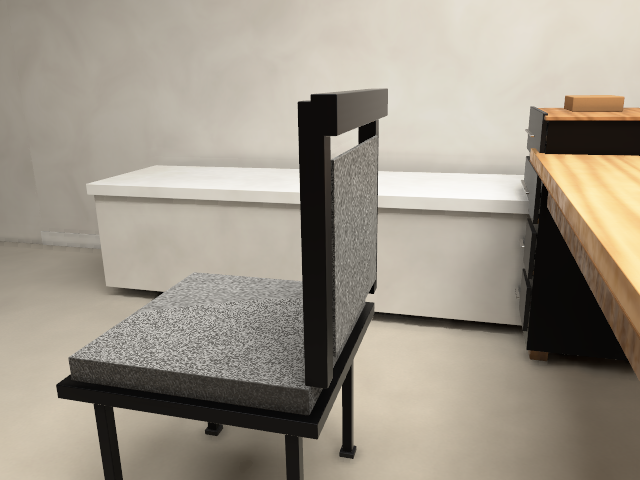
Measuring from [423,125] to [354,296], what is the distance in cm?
180.9

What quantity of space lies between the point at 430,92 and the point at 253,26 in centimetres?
95.7

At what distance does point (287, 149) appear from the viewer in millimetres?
2914

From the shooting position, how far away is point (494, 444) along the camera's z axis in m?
1.526

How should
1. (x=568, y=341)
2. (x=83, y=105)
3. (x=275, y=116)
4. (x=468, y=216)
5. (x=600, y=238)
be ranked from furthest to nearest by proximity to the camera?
1. (x=83, y=105)
2. (x=275, y=116)
3. (x=468, y=216)
4. (x=568, y=341)
5. (x=600, y=238)

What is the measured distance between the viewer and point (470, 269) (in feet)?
7.001

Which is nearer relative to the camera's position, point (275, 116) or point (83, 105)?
point (275, 116)

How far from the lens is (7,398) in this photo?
5.880 ft

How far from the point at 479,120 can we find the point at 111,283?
1919 millimetres

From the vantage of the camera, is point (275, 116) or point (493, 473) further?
point (275, 116)

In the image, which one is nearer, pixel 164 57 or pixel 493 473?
pixel 493 473

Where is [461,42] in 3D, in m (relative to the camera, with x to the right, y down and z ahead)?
(0.656, -0.916, 2.546)

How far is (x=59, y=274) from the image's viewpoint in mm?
2962

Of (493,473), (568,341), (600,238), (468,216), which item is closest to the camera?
(600,238)

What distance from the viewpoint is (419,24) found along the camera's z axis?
257.3cm

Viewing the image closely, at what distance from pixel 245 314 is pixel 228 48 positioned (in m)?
2.020

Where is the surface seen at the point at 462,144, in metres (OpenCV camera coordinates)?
(0.693, -0.464, 2.668)

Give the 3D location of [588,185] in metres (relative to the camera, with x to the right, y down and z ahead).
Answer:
(0.598, -0.121, 1.222)

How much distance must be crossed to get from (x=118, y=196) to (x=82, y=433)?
1176 millimetres

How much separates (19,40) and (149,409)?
9.769 feet

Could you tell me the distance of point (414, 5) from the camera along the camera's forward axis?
100.67 inches

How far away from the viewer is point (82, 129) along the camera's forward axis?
3.219 m

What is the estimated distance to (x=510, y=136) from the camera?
8.530ft
